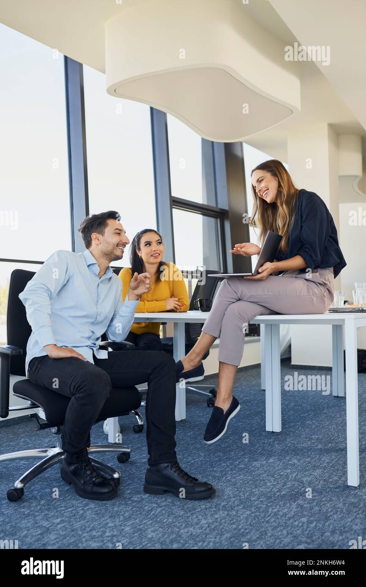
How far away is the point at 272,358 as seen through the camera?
2.93 meters

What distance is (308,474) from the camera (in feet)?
6.98

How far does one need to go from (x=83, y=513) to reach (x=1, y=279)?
6.57 feet

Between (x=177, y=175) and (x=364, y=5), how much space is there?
2.75 meters

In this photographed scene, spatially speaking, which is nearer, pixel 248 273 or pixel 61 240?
pixel 248 273

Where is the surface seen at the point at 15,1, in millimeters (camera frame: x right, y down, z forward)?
(-992, -1735, 2816)

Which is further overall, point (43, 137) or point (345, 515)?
point (43, 137)

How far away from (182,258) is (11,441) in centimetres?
287

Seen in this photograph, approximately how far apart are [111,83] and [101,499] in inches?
93.7

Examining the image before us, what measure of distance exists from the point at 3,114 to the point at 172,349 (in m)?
2.11

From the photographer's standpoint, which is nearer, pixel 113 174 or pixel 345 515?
pixel 345 515

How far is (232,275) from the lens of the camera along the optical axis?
7.02ft

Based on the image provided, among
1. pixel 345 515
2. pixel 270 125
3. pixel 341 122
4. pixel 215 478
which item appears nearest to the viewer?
pixel 345 515

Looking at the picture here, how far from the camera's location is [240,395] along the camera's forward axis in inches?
165

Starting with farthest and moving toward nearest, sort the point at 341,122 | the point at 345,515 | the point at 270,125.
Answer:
the point at 341,122 → the point at 270,125 → the point at 345,515

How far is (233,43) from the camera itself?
115 inches

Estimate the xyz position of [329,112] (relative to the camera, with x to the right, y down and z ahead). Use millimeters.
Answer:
(1592, -1965, 5145)

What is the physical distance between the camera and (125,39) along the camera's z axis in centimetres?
293

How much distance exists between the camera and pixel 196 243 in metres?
5.44

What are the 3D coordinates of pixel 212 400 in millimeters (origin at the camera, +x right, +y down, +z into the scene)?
(235, 856, 3781)

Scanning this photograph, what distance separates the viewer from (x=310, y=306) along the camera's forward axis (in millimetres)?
2221

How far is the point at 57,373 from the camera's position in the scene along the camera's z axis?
5.96 feet
